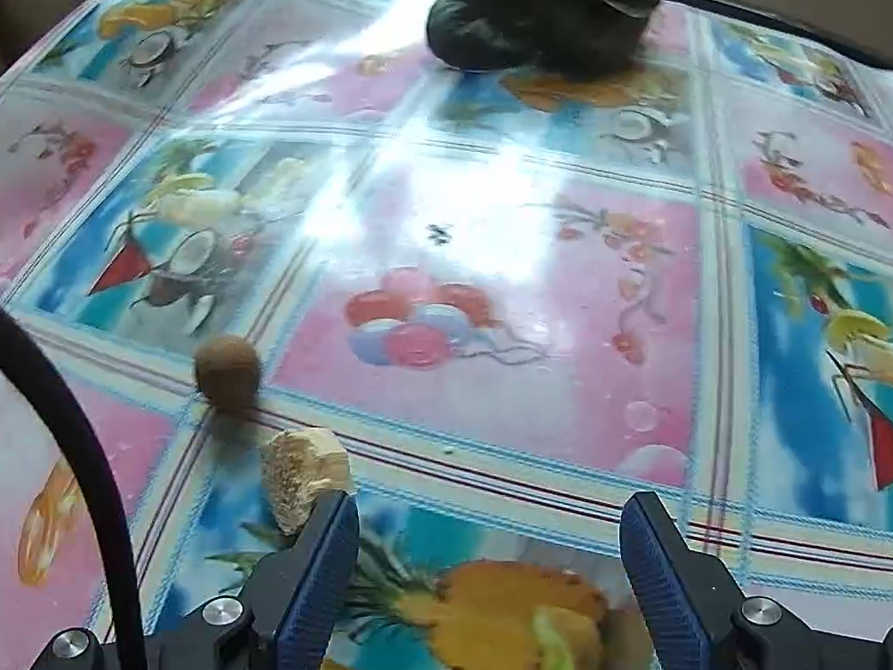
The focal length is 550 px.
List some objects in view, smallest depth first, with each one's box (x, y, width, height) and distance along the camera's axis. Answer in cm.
1. beige banana piece: [261, 428, 93, 109], 13.4 cm
2. brown round nut: [194, 335, 67, 83], 14.2 cm

